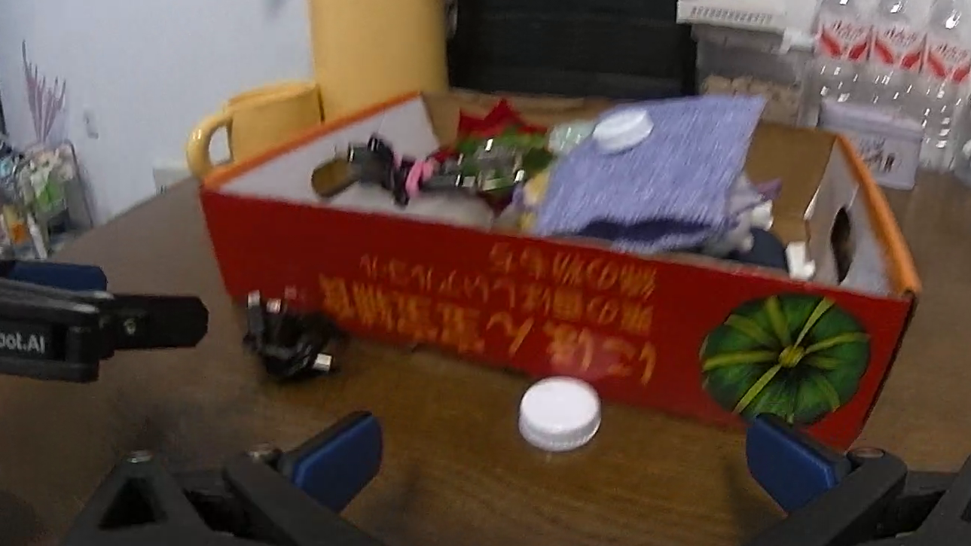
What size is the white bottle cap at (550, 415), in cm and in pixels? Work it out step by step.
Actual size ≈ 3.1 cm
Edges: (517, 415), (601, 415)
Size in the image = 601 − 517 = 84 px
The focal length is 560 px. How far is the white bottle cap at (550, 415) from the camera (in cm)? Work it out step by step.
Depth = focal length × actual size ÷ size in the image = 560 × 3.1 ÷ 84 = 20.7 cm
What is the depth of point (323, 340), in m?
0.229
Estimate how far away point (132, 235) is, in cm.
37.2
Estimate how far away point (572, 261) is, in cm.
18.9
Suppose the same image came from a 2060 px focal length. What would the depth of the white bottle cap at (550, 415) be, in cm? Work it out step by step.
Depth = focal length × actual size ÷ size in the image = 2060 × 3.1 ÷ 84 = 76.0 cm
